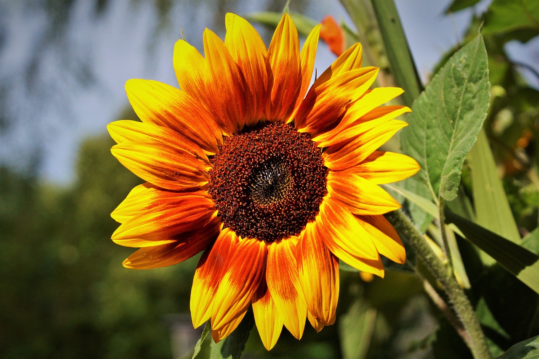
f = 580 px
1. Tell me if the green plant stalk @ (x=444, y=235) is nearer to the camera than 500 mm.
yes
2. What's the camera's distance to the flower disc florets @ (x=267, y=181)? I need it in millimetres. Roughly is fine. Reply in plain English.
I'd estimate 290 mm.
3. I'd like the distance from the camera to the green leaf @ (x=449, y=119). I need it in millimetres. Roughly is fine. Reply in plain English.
258 mm or so.
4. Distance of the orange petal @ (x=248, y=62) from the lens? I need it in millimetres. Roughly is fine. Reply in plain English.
Close to 259 mm.
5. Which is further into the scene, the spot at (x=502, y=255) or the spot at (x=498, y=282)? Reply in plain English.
It's the spot at (x=498, y=282).
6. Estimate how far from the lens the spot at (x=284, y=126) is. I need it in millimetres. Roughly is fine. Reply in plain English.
Close to 277 mm.
